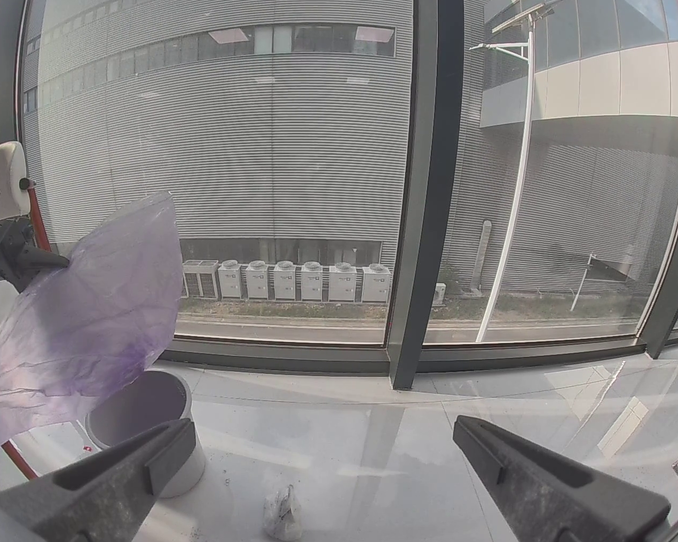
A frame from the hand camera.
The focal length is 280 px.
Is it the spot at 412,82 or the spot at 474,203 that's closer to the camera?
spot at 412,82

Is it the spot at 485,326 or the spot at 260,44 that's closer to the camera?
spot at 260,44

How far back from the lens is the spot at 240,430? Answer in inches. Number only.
25.8

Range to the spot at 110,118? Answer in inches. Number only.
25.1

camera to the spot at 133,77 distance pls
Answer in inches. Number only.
23.6

